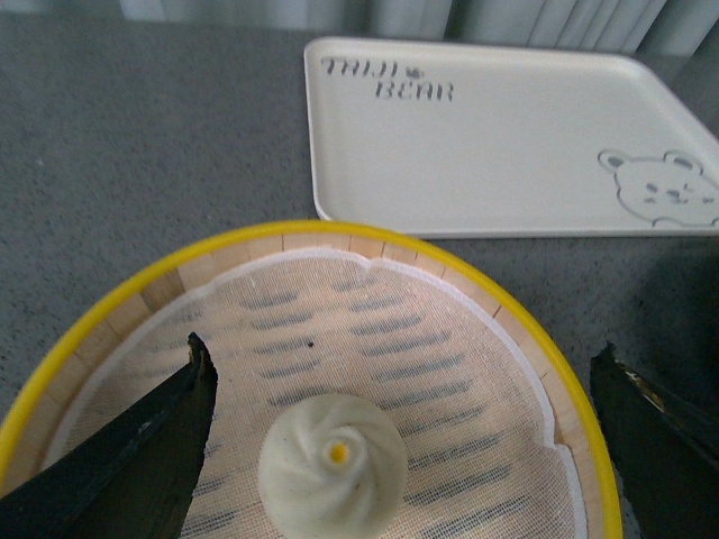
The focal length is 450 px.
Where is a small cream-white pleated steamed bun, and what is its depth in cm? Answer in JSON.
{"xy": [333, 455], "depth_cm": 15.7}
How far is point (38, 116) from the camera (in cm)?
36.0
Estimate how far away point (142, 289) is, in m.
0.192
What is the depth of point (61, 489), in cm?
6.1
